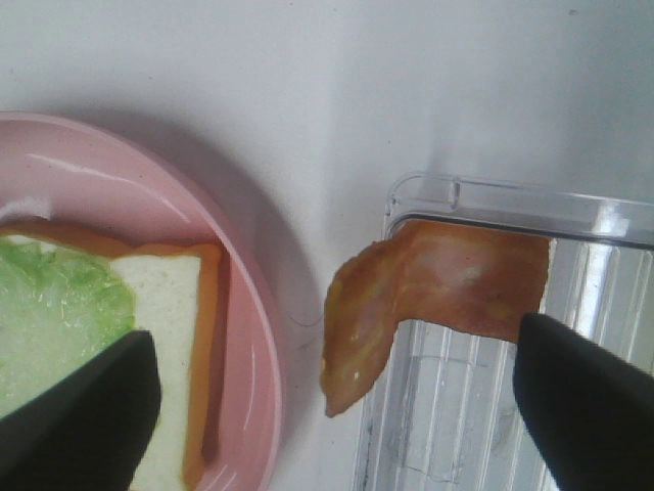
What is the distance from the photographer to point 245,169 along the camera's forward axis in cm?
21.7

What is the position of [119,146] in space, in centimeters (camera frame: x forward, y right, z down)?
(19.2, -7.8, -3.0)

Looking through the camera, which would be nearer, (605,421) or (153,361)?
(605,421)

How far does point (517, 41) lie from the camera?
0.624 feet

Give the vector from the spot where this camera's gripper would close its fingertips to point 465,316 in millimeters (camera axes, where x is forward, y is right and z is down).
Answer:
(82, 54, 4)

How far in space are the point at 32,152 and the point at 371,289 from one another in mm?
171

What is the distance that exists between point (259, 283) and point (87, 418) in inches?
4.20

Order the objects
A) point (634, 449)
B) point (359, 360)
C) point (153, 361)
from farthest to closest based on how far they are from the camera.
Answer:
point (359, 360), point (153, 361), point (634, 449)

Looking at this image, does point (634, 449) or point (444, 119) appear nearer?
point (634, 449)

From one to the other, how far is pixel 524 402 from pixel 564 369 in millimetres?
22

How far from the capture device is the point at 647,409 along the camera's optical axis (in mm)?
78

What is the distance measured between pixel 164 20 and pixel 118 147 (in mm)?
56

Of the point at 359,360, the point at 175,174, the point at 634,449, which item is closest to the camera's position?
the point at 634,449

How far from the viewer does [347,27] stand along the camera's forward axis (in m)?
0.20

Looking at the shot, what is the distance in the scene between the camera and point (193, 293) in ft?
0.65

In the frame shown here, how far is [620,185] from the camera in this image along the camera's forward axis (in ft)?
0.63

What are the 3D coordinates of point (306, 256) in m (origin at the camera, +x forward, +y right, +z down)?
(0.218, -0.009, 0.013)

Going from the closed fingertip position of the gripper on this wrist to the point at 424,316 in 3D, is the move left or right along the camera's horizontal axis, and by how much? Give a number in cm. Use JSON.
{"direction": "right", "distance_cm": 3.9}

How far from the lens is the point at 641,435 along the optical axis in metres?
0.08

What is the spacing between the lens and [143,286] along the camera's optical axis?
0.664 feet

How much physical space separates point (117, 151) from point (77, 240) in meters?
0.04

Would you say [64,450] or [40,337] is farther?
[40,337]

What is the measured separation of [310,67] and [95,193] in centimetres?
10.8

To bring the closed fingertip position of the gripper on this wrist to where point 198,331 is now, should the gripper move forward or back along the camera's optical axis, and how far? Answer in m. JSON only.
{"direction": "forward", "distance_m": 0.084}

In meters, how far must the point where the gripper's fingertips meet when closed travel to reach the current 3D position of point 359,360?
0.02

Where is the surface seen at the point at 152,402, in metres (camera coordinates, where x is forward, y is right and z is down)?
(0.116, -0.039, 0.040)

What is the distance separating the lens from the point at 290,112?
0.21 metres
